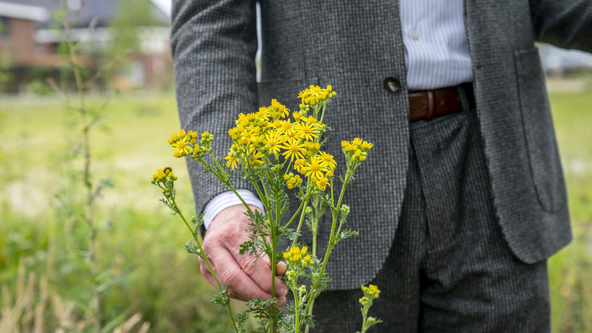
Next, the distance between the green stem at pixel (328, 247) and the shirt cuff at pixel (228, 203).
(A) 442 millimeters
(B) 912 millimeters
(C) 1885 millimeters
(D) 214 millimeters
D
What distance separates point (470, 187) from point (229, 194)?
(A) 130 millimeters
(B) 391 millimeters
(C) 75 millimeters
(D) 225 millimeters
B
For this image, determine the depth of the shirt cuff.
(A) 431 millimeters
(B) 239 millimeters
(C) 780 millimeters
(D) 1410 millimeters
C
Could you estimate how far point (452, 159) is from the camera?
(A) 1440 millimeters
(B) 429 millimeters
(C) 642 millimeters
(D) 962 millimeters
D
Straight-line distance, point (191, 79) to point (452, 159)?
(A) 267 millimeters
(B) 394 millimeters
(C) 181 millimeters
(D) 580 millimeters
B
